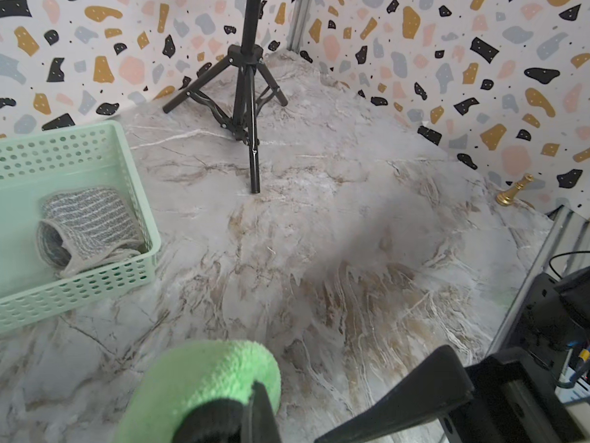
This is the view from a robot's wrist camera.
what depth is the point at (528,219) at about 28.1 in
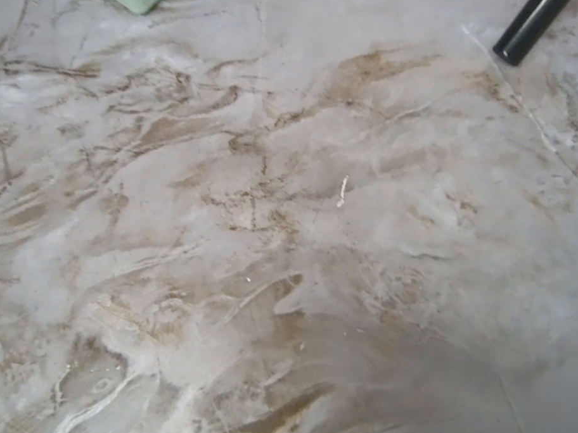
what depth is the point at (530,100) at about 8.9 in
